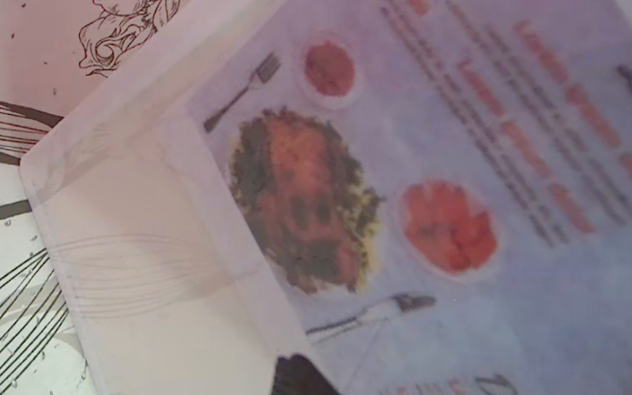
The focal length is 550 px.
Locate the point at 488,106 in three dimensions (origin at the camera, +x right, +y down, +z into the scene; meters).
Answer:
(0.026, -0.015, 0.104)

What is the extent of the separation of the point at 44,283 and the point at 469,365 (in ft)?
0.578

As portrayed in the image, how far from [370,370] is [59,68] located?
0.188 meters

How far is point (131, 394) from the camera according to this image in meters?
0.226

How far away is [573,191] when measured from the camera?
0.103 m

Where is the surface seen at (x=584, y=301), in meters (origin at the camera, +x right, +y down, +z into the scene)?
(0.037, 0.013, 0.109)

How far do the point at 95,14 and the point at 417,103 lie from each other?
204 mm

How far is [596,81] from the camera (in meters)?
0.096

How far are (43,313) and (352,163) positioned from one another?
0.563 feet

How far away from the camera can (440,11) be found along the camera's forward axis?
101 mm

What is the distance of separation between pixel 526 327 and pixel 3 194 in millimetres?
198

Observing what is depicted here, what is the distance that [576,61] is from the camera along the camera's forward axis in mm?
96

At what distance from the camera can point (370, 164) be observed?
0.119 meters

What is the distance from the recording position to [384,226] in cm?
12.2

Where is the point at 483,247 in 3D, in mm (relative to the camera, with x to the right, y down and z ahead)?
(26, 7, 113)

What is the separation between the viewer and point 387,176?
117 mm

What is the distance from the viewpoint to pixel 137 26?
26.8 cm
